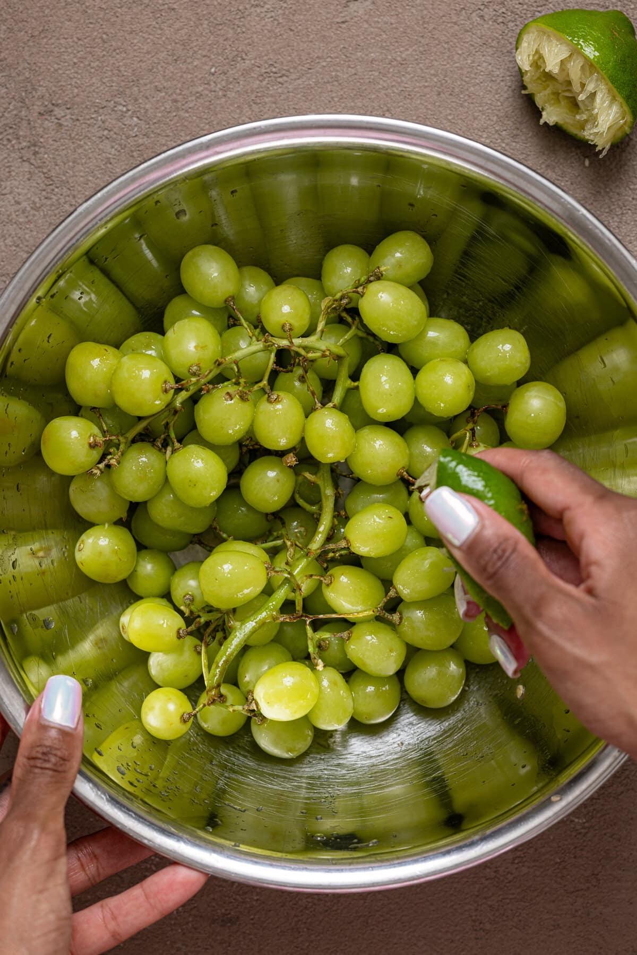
what's the real distance the grape cluster at pixel (290, 487) to the green grape at pixel (436, 343)
A) 63.9 centimetres
B) 7.4 centimetres
C) 31.1 centimetres
D) 15.1 centimetres
B
Actual length of the green grape at pixel (436, 343), please.
A) 2.5 centimetres
B) 4.3 centimetres
A
I need the width of the grape cluster at pixel (290, 487).
A) 17.9 centimetres
B) 10.1 centimetres
A
